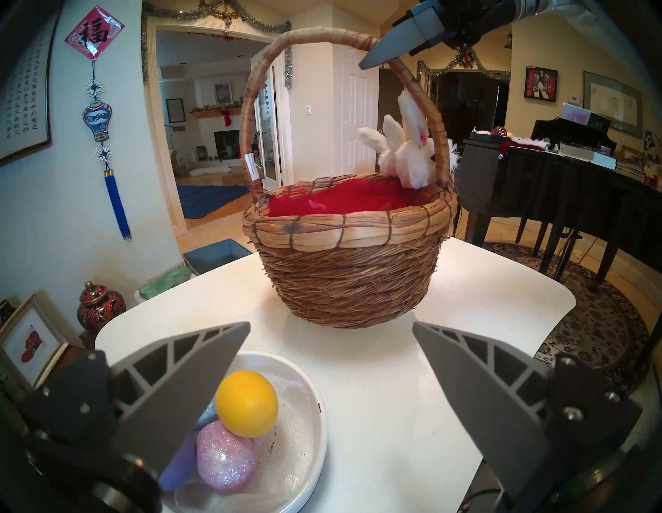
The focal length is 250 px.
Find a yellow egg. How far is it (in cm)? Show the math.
Location: (247, 401)
Edges: (240, 370), (252, 437)
Apparent size = √((252 - 240)² + (437 - 370)²) = 68 px
True size ≈ 4.4 cm
Depth = focal length · true size / apparent size = 250 · 4.4 / 68 = 16.2 cm
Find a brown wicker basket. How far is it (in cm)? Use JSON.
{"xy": [357, 269], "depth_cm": 21.5}
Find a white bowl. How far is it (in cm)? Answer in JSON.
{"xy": [290, 453], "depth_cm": 17.7}
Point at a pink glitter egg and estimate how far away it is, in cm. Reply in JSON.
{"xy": [226, 455], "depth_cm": 13.9}
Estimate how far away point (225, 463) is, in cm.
13.5
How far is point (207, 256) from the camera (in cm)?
158.4
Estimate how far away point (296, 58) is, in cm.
273.8
